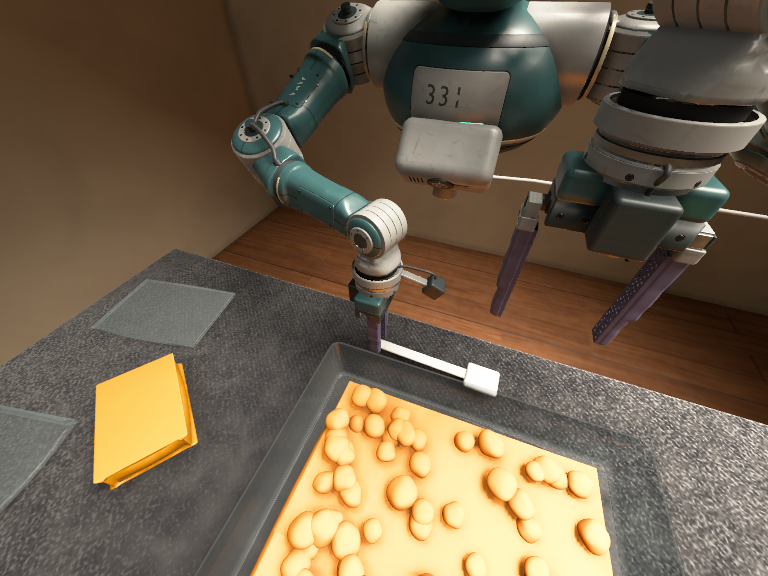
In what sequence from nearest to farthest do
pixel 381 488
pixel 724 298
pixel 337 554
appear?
pixel 337 554 < pixel 381 488 < pixel 724 298

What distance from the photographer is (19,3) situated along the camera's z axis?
946 mm

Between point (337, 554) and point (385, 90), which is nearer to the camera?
point (337, 554)

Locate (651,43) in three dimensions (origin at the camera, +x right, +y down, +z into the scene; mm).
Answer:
(136, -124, 151)

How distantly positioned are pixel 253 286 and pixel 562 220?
24.51 inches

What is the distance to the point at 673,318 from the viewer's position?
1.55 metres

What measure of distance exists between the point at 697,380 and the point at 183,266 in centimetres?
199.9

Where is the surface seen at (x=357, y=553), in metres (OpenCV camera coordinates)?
(-0.029, 0.286, 0.320)

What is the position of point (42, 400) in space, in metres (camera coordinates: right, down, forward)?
(-0.546, 0.180, 0.475)

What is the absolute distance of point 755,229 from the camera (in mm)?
1353

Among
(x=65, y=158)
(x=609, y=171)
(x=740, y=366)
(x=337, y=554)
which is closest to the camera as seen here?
(x=609, y=171)

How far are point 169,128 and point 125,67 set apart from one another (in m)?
0.26

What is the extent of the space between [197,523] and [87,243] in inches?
57.49

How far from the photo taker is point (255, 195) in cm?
210.2

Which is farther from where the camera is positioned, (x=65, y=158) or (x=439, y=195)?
(x=65, y=158)

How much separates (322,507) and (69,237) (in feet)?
5.10

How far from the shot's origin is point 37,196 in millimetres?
1095

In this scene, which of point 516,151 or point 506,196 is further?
point 506,196

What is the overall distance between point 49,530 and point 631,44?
0.91 meters

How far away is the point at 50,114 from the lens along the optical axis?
1.07 metres

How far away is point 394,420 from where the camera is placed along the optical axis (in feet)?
1.35

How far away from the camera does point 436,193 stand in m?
0.50

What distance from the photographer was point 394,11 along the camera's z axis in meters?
0.42
